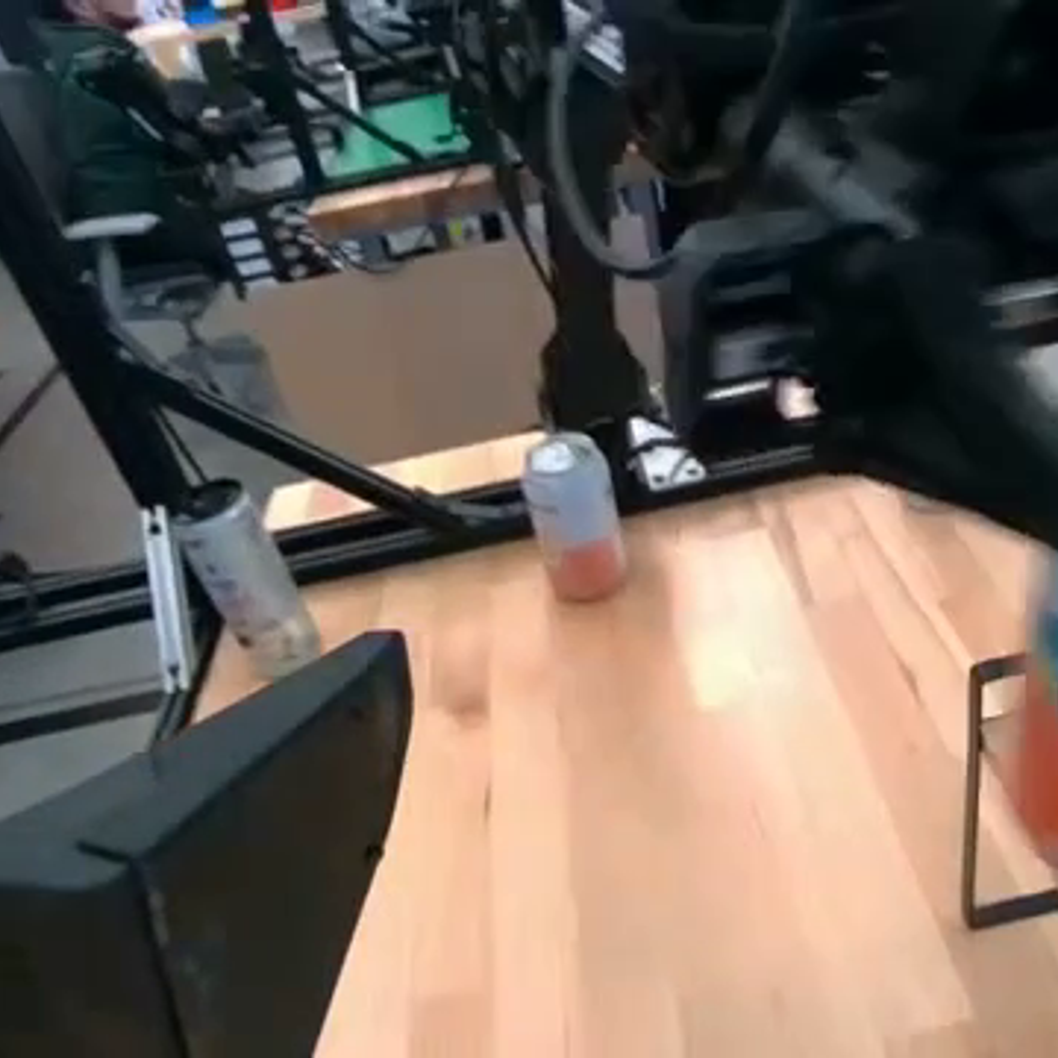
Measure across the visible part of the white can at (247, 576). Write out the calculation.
Real size: about 5.5 cm
Edges: (211, 598), (280, 558)
Size in pixels = sqrt((280 - 211)^2 + (598 - 558)^2) = 80 px
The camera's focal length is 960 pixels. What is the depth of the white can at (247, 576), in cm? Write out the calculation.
Depth = focal length * real size / size in pixels = 960 * 5.5 / 80 = 66.0 cm
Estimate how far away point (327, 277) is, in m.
2.02
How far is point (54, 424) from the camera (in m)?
3.55
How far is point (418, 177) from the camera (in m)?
2.03
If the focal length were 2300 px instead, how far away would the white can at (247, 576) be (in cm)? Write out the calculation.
Depth = focal length * real size / size in pixels = 2300 * 5.5 / 80 = 158.1 cm
